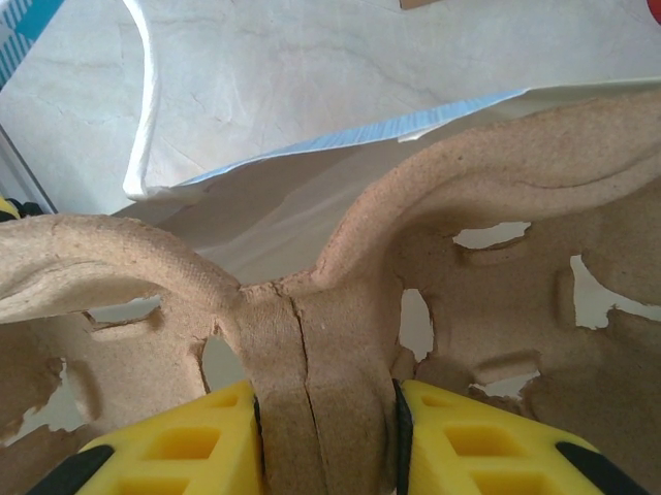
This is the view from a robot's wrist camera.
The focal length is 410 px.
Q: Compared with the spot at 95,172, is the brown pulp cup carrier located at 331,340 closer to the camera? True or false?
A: True
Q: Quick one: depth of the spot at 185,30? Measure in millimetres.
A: 419 mm
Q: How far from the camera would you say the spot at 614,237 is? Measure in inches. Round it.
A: 4 in
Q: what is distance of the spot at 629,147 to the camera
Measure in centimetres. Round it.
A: 7 cm
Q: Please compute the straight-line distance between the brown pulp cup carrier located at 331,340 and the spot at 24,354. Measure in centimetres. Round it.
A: 9 cm
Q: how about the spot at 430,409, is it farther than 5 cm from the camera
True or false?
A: True
